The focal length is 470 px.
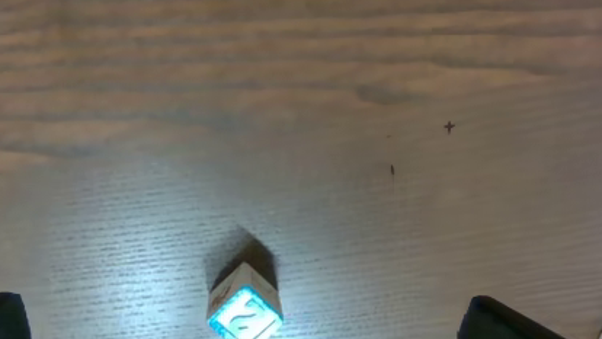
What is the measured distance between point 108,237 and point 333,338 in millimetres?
144

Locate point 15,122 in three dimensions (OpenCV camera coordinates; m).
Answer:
(-0.152, -0.025, 0.233)

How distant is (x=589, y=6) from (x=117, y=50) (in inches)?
9.84

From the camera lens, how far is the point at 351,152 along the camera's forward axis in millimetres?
264

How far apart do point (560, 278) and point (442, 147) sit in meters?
0.109

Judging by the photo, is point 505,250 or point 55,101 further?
point 505,250

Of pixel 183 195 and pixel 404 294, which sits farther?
pixel 404 294

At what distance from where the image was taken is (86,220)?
0.819ft

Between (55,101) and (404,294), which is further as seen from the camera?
(404,294)

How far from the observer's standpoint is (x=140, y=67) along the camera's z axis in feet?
0.778

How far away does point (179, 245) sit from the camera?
26.1cm

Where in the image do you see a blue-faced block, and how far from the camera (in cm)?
(246,307), 24.1 cm

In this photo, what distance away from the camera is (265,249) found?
0.268 meters

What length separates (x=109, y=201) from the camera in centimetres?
24.9

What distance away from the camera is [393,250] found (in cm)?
28.0

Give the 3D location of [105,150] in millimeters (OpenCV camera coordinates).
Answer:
(-106, -10, 243)

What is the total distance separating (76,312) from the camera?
0.260 m

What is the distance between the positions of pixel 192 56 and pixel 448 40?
5.32 inches
